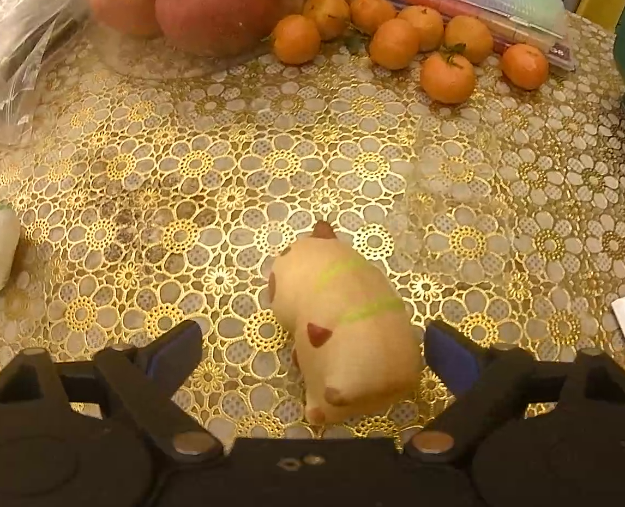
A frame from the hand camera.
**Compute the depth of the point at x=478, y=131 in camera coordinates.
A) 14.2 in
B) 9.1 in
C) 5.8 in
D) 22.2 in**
B

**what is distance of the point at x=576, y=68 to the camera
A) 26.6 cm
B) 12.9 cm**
A

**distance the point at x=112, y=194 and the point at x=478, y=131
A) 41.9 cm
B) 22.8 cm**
B

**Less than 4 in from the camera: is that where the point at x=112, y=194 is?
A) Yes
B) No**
B

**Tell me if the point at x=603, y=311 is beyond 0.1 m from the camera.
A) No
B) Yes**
B

